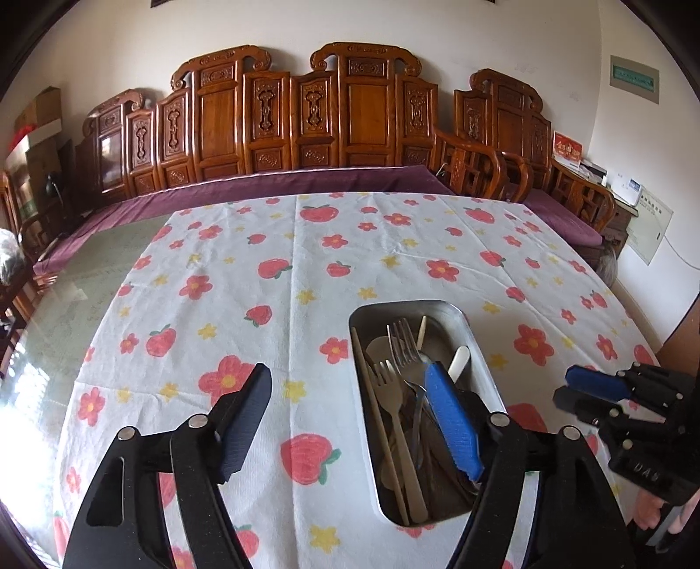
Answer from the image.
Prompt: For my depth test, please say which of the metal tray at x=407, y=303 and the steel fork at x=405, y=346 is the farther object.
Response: the metal tray

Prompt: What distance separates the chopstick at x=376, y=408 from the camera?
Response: 219mm

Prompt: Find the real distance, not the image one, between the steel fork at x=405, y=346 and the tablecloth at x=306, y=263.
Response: 228mm

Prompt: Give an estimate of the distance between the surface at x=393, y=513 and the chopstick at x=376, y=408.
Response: 97mm

